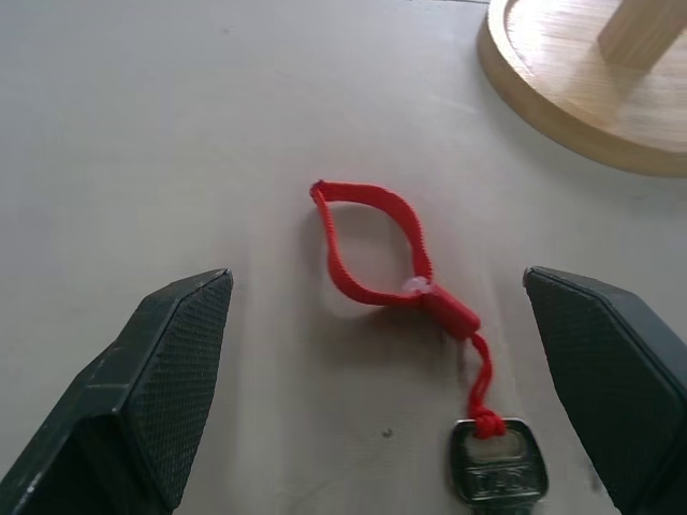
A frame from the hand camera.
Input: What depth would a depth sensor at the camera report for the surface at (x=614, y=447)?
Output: 6.8 cm.
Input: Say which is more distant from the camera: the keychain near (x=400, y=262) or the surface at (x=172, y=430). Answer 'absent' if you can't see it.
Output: The keychain near (x=400, y=262).
